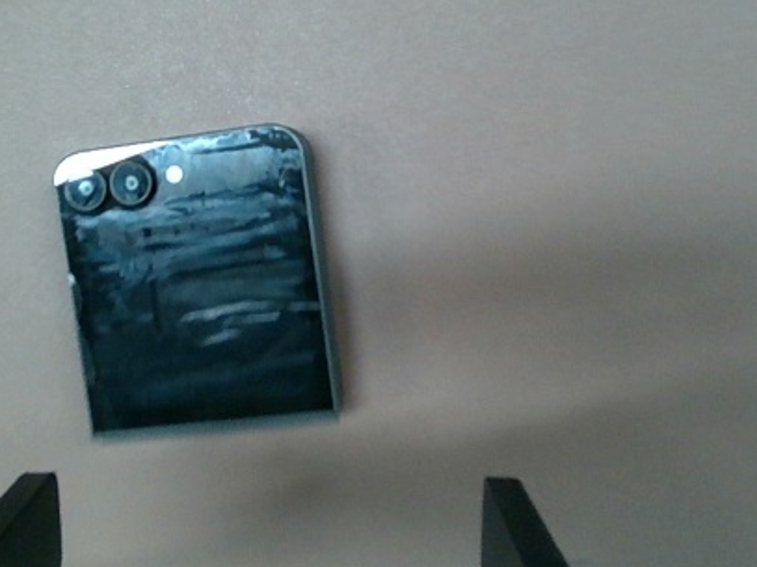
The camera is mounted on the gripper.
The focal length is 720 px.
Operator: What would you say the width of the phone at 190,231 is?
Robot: 7cm
